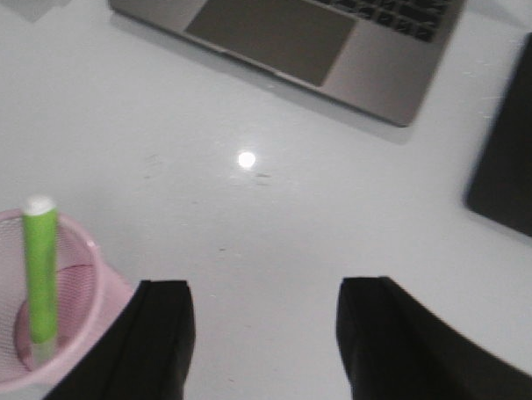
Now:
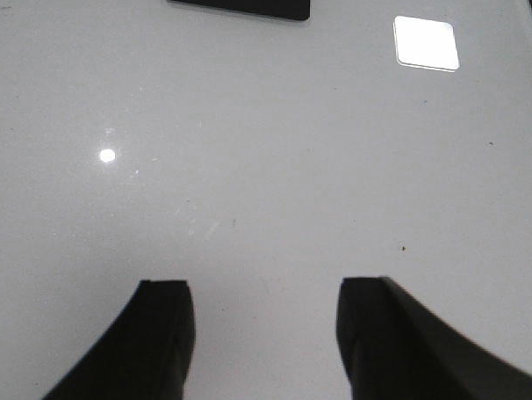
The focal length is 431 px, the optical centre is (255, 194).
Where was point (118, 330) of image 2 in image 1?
on the gripper
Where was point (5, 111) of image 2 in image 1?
[236, 343]
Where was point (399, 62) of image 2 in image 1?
out of view
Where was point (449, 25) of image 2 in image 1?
out of view
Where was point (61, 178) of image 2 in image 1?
out of view
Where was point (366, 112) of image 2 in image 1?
out of view
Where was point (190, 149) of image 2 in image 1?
out of view
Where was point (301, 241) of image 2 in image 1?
out of view
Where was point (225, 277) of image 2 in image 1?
out of view
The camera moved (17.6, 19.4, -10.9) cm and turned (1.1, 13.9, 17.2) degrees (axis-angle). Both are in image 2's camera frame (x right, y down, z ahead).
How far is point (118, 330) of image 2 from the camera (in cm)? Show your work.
Same point in image 1: it moves with the camera, so can't triangulate
Estimated depth ≈ 9.0 cm
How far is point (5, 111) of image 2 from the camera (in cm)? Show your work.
Same point in image 1: (236, 343)
Lens distortion: small
Without the rotation = (236, 343) rotated by (-1.1, -13.9, -17.2) degrees = (178, 371)
Shift in y = 371 - 111 = 260 px
Pixels from centre = 371 - 194 = 177 px
Depth = (focal length × move down - pixels from centre × move ahead) / shift = (431 × 19.4 - 177 × (-10.9)) / 260 = (8361.4 - (-1929.3)) / 260 = 10290.7 / 260 = 39.6 cm
